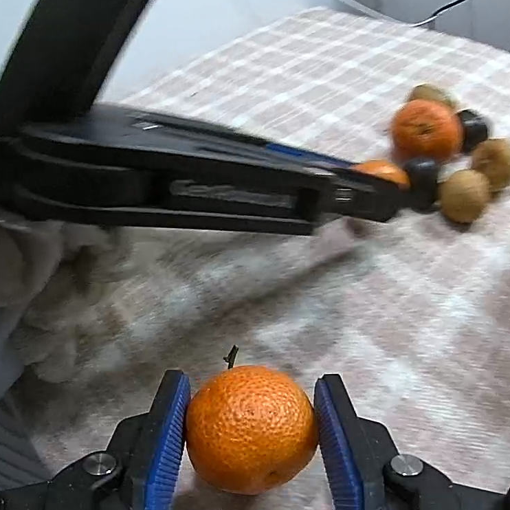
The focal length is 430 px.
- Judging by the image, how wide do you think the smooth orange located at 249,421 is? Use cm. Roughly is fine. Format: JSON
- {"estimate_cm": 3}
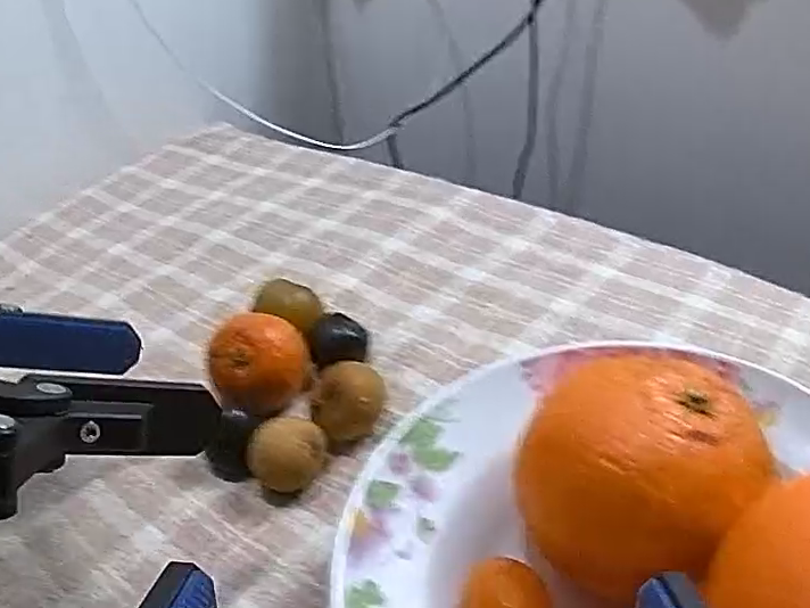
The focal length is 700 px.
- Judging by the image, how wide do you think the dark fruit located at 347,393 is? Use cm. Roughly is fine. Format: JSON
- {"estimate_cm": 3}
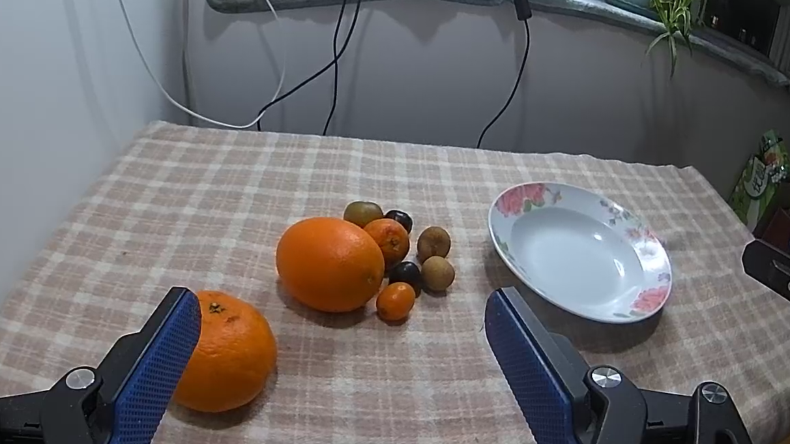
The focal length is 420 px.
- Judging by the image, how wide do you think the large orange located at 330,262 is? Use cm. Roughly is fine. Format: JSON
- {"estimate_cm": 7}
